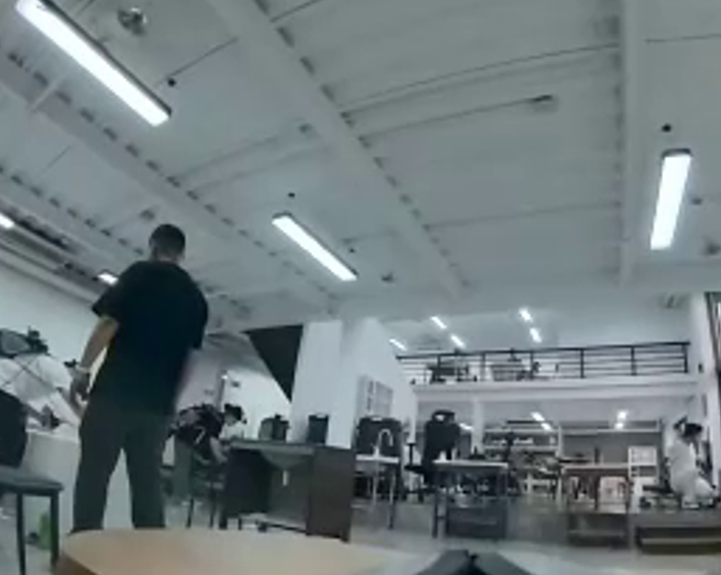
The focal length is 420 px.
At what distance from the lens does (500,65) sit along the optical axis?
2348mm

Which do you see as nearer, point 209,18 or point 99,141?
point 209,18

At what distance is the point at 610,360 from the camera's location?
3.988 m

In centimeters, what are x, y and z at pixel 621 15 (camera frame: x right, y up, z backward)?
(123.2, 146.5, -175.3)

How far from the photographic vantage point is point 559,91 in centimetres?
239.0

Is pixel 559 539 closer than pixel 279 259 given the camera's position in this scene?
Yes

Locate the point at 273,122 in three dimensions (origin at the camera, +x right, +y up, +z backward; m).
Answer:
(-0.657, 1.207, -3.138)

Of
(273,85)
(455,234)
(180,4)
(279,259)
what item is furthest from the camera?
(279,259)

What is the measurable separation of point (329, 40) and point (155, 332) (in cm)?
187.5

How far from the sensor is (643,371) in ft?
12.493

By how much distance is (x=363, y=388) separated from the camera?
4.828 metres

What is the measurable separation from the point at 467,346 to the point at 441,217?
1.588 m

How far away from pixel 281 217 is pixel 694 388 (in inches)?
177.31

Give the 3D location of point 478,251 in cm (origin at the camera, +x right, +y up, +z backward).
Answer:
(119.4, 39.8, -426.9)

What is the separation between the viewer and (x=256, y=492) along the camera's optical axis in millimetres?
2834

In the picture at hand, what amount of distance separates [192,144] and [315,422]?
122.45 inches

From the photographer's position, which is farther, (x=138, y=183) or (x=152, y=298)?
(x=138, y=183)

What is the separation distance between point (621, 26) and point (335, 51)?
1624 millimetres

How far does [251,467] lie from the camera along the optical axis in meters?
2.855

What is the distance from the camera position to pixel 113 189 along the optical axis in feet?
13.655

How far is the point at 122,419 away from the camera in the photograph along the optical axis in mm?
1706

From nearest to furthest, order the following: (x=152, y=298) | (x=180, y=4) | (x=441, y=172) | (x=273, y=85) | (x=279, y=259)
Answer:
1. (x=152, y=298)
2. (x=180, y=4)
3. (x=273, y=85)
4. (x=441, y=172)
5. (x=279, y=259)

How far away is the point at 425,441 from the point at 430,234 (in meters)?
2.199
